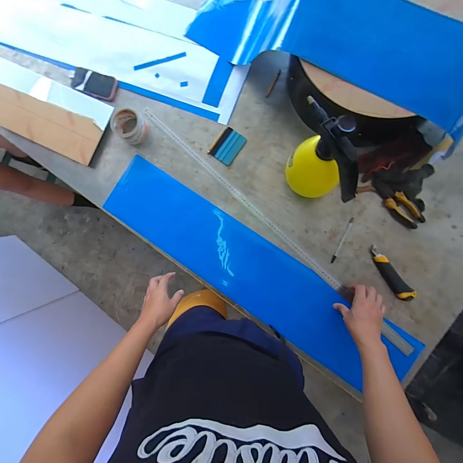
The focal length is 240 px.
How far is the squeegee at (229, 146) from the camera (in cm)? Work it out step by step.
Edge pixels: (237, 132), (217, 160)
Physical size across the view ≈ 10.1 cm
Size in pixels = √((237 − 217)² + (160 − 132)²) = 34 px
Depth = focal length × physical size / size in pixels = 240 × 10.1 / 34 = 71.3 cm
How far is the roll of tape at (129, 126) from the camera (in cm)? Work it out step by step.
Edge pixels: (114, 113), (145, 138)
Physical size across the view ≈ 12.1 cm
Size in pixels = √((145 − 114)² + (138 − 113)²) = 40 px
Depth = focal length × physical size / size in pixels = 240 × 12.1 / 40 = 72.6 cm
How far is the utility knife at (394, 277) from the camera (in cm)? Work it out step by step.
Edge pixels: (369, 249), (412, 299)
Physical size across the view ≈ 17.3 cm
Size in pixels = √((412 − 369)² + (299 − 249)²) = 66 px
Depth = focal length × physical size / size in pixels = 240 × 17.3 / 66 = 62.9 cm
